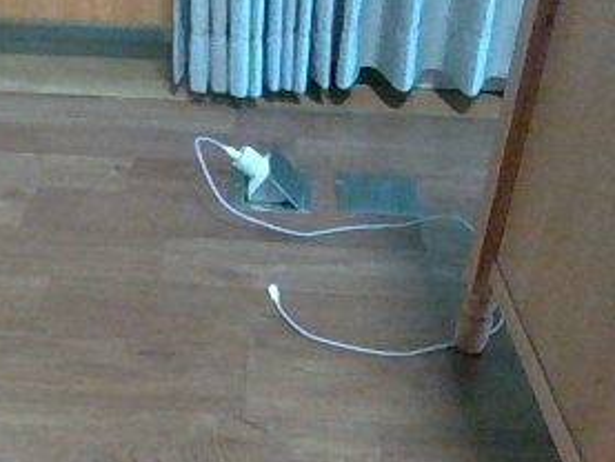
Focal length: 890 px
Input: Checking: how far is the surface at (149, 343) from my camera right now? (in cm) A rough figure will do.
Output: approx. 99 cm
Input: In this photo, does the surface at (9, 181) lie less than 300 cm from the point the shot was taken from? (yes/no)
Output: yes
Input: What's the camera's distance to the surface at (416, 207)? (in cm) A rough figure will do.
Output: approx. 133 cm
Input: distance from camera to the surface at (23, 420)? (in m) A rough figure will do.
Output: approx. 0.86 m
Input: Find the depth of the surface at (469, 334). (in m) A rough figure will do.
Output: approx. 1.02 m
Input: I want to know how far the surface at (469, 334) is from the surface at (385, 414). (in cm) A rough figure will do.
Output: approx. 16 cm
